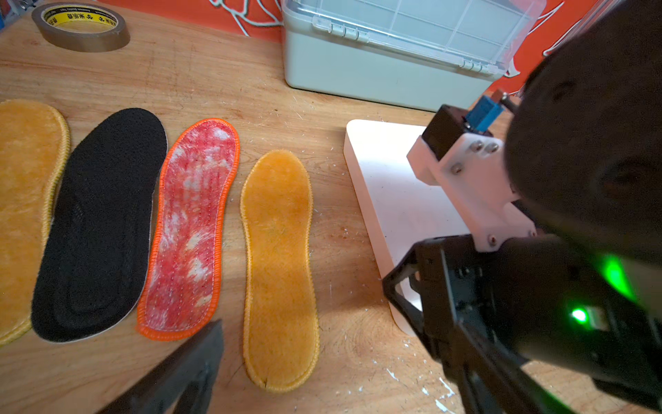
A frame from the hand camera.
Input: After swapping the red-and-white mottled insole at (178, 304) with the fuzzy amber-yellow foot-shaped insole at (281, 334), is the fuzzy amber-yellow foot-shaped insole at (281, 334) on the right or left side of the red-and-white mottled insole at (178, 304), as seen by the camera?
Output: left
Input: Turned upside down by a half turn, would the image show the red-and-white mottled insole at (178, 304) in its right half?
Output: yes
